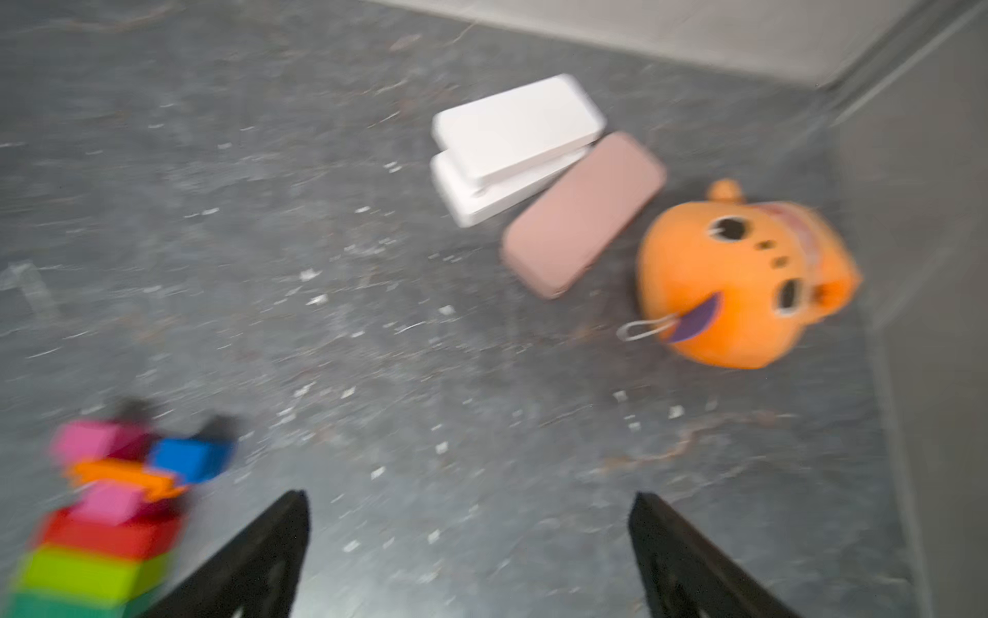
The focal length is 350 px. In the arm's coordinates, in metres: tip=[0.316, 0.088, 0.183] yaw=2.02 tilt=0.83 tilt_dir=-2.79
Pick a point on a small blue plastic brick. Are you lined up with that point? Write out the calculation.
Small blue plastic brick: pixel (190, 458)
Going straight down, the gripper lands at: (453, 470)
Offset right in the picture ≈ -0.179 m
Offset up in the picture ≈ 0.007 m
Picture right, in the arm's axes = (cos(yaw), sin(yaw)) = (cos(2.02), sin(2.02)) = (-0.434, 0.901)
Picture up, in the arm's axes = (-sin(yaw), cos(yaw)) = (-0.901, -0.434)
Move = offset right * picture right + offset up * picture up = -0.179 * (-0.434, 0.901) + 0.007 * (-0.901, -0.434) = (0.071, -0.164) m
Target = tip + move = (0.316, 0.088) + (0.071, -0.164) = (0.387, -0.076) m
Length of the move = sqrt(0.071^2 + (-0.164)^2) = 0.179 m
Lined up (within 0.02 m)? 0.179 >= 0.02, so no
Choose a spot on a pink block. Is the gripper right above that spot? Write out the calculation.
Pink block: pixel (111, 503)
Going straight down, the gripper lands at: (453, 470)
Offset right in the picture ≈ -0.223 m
Offset up in the picture ≈ -0.019 m
Picture right, in the arm's axes = (cos(yaw), sin(yaw)) = (cos(2.02), sin(2.02)) = (-0.434, 0.901)
Picture up, in the arm's axes = (-sin(yaw), cos(yaw)) = (-0.901, -0.434)
Move = offset right * picture right + offset up * picture up = -0.223 * (-0.434, 0.901) + (-0.019) * (-0.901, -0.434) = (0.114, -0.193) m
Target = tip + move = (0.316, 0.088) + (0.114, -0.193) = (0.430, -0.105) m
Length of the move = sqrt(0.114^2 + (-0.193)^2) = 0.224 m
Lined up (within 0.02 m)? 0.224 >= 0.02, so no
